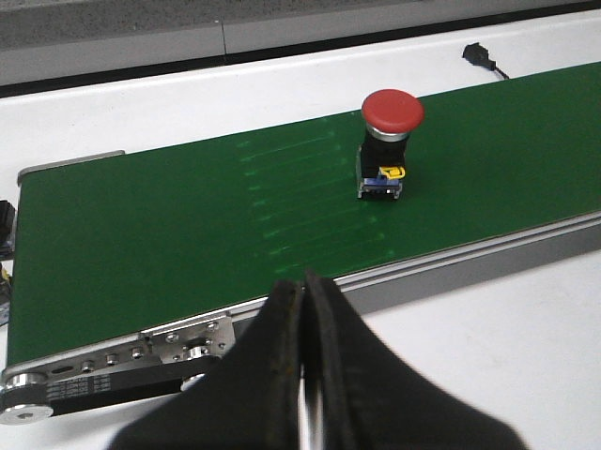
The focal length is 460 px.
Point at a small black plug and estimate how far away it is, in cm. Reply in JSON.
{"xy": [474, 52], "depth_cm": 53.3}
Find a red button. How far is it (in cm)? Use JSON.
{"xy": [391, 110], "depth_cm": 28.1}
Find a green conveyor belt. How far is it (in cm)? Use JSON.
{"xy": [138, 241], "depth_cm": 31.3}
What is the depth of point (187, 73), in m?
0.528
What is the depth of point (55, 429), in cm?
30.7
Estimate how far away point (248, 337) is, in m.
0.086
